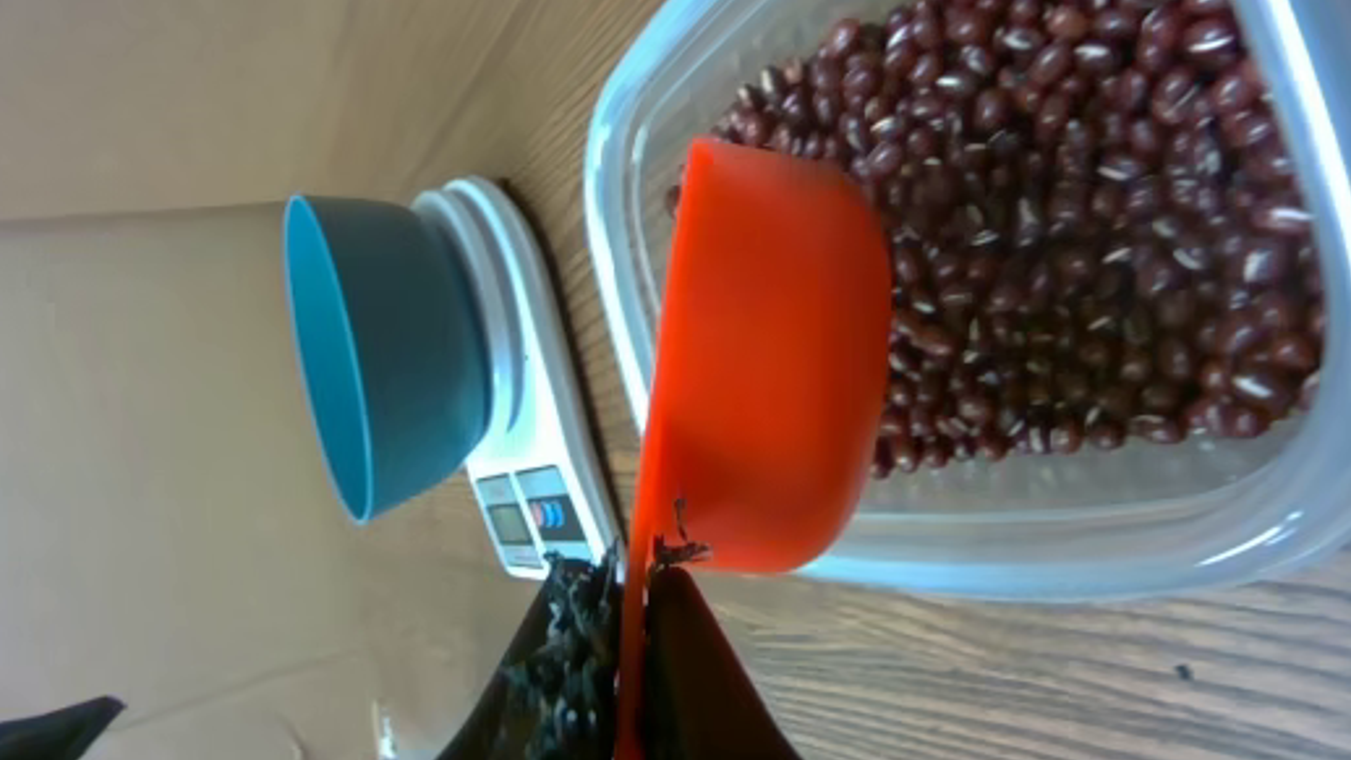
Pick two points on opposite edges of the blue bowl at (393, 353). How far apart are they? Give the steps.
Physical size ≈ 14.0 cm
Edge pixels: (357, 199), (421, 489)
Size in pixels = √((421 - 357)² + (489 - 199)²) = 297 px
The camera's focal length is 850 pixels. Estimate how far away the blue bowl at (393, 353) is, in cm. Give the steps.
Depth = focal length · physical size / size in pixels = 850 · 14.0 / 297 = 40.1 cm
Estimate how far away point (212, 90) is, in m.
0.764
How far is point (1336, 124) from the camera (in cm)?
7.9
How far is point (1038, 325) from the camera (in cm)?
15.2
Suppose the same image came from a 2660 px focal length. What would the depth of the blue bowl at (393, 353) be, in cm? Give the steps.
Depth = focal length · physical size / size in pixels = 2660 · 14.0 / 297 = 125.4 cm
